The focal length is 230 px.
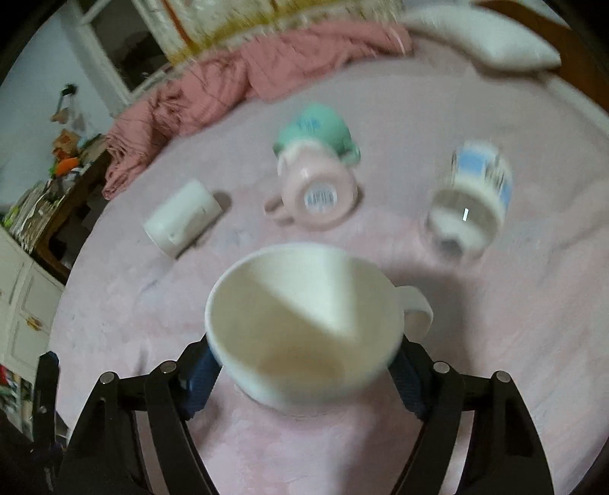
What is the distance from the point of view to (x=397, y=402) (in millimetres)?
128

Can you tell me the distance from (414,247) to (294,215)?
12.3 cm

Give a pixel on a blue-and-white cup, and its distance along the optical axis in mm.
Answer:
[468, 194], 139 mm

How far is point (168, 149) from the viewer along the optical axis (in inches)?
31.46

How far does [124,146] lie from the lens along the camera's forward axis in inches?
26.64

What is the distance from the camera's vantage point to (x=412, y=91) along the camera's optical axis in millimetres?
399

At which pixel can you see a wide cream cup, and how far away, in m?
(301,323), 0.126 m

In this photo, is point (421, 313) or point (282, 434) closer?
point (421, 313)

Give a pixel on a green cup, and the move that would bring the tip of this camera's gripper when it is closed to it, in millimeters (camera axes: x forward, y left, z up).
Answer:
(316, 125), offset (137, -13, 206)

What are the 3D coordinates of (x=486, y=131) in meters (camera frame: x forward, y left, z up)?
(0.254, -0.299, 0.208)

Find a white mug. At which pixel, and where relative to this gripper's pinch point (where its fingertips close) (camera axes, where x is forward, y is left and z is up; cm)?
(182, 216), offset (15.4, 16.7, 9.2)

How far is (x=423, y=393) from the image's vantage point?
0.061 metres

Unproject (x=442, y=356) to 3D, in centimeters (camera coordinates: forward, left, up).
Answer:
(13.3, -9.7, -6.9)

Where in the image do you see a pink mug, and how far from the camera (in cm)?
(312,190), 21.9 cm

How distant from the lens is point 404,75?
0.480m

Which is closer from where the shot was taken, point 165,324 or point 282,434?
point 282,434

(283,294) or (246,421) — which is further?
(246,421)

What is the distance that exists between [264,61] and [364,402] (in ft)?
3.322

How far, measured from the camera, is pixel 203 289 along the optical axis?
254 millimetres

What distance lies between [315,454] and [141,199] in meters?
0.729

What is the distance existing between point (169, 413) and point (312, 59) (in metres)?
0.981

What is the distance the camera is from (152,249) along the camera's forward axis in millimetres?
358
